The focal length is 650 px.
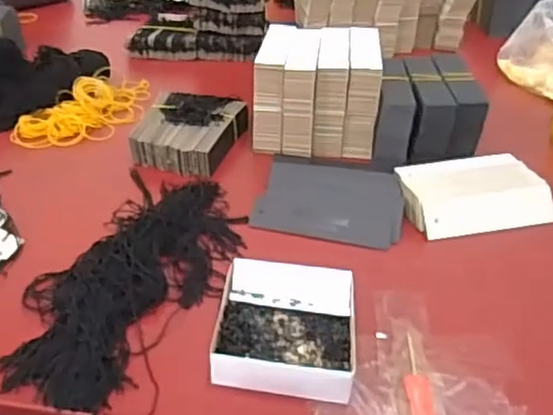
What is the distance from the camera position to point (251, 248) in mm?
596

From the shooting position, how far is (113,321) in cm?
49.3

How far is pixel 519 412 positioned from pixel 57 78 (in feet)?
2.072

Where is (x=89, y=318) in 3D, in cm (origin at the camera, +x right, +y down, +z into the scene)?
(-14.3, 8.4, 48.7)

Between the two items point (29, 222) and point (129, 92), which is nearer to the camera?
point (29, 222)

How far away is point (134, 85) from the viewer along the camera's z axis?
863 mm

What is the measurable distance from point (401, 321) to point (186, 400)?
0.582 feet

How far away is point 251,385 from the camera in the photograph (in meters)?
0.466

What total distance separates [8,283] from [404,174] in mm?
384

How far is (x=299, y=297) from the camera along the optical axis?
53.4cm

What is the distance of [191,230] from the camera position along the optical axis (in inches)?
23.31

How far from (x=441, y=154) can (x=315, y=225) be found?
185mm

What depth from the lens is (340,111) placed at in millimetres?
707

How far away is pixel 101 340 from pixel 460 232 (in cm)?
33.5

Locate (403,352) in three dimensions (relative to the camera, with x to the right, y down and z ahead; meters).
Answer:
(0.088, 0.103, 0.503)

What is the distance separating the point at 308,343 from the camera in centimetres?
50.0

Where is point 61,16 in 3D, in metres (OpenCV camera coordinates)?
(-0.425, -0.374, 1.193)

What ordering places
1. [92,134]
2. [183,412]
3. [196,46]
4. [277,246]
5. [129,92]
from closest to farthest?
[183,412], [277,246], [92,134], [129,92], [196,46]

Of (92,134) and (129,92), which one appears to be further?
(129,92)

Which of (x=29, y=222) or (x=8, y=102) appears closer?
(x=29, y=222)

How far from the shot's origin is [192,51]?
95.2 cm

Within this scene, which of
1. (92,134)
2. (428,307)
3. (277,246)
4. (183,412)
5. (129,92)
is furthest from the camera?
(129,92)

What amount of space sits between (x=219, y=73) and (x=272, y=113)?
32.4 cm
